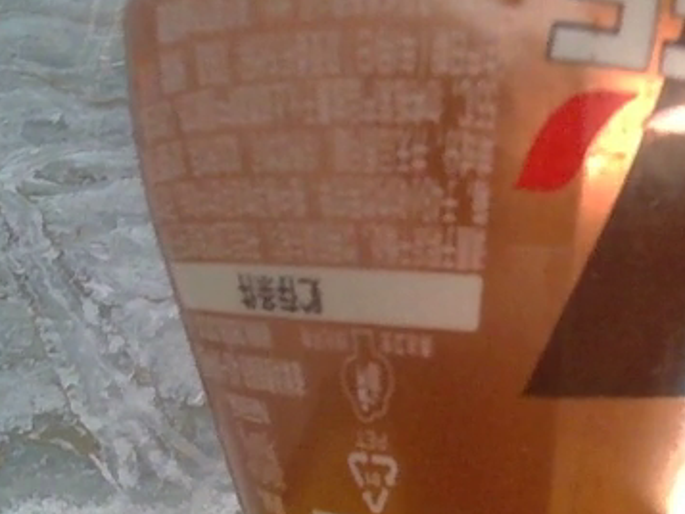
Check whether the spot at x=22, y=411 lies at a greater depth than the spot at x=304, y=152. Reply YES or NO.
Answer:
YES.
In three-dimensional space, how far apart are the bottle seen at x=478, y=342 and the spot at x=60, y=330?
Answer:
37.2 cm.
i need the depth for the bottle seen at x=478, y=342
Answer:
5.2 cm.
What's the z-distance of the spot at x=194, y=467 from the camera?
Answer:
36.8 cm.
How far away does the spot at x=259, y=254 sit from the point where this was shot?
Answer:
5.7 cm.
Kindly provide the distance between the spot at x=649, y=140 and the spot at x=490, y=325.
Answer:
1.6 cm.
